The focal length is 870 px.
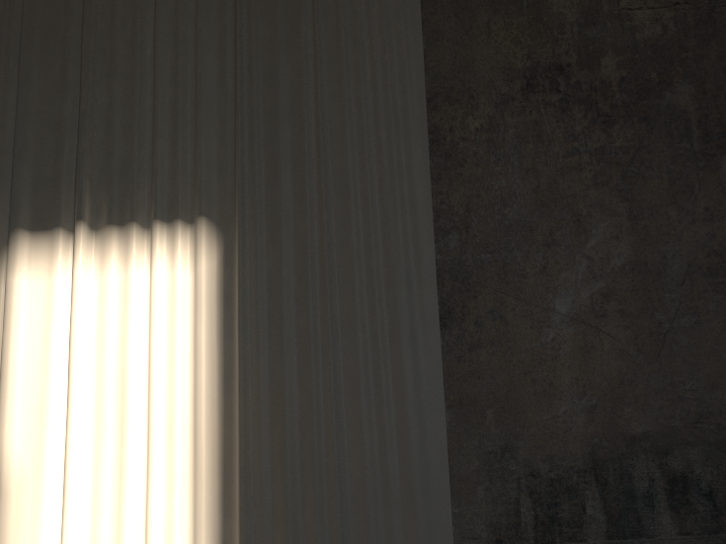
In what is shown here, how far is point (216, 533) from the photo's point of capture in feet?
21.4

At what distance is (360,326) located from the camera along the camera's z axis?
6935mm

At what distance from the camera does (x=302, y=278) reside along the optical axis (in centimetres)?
715

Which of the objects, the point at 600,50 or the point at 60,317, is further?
the point at 600,50

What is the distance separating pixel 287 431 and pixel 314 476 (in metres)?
0.41

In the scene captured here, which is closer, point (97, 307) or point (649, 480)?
point (649, 480)

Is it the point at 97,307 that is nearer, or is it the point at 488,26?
the point at 97,307

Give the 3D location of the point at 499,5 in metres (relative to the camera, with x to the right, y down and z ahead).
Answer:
(1.22, -2.35, 8.03)

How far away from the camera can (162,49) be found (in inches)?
316

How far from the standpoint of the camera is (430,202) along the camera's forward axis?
728cm

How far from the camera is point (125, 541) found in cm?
652

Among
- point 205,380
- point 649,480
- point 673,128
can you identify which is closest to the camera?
point 649,480

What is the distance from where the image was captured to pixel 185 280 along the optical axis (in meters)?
7.28

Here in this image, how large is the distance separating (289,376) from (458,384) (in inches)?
53.0

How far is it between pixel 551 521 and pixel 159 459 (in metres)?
3.09

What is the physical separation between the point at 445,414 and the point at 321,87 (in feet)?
9.88

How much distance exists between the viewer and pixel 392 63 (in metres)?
7.75

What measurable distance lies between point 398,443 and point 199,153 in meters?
3.02

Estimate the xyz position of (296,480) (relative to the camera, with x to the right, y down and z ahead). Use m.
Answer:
(-0.51, 1.60, 6.57)

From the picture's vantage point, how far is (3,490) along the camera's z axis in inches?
266

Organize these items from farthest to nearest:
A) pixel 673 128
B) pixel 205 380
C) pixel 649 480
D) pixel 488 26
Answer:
pixel 488 26
pixel 673 128
pixel 205 380
pixel 649 480

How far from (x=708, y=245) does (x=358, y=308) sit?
2.90 meters

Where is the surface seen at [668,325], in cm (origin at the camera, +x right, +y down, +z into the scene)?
(244, 42, 685)
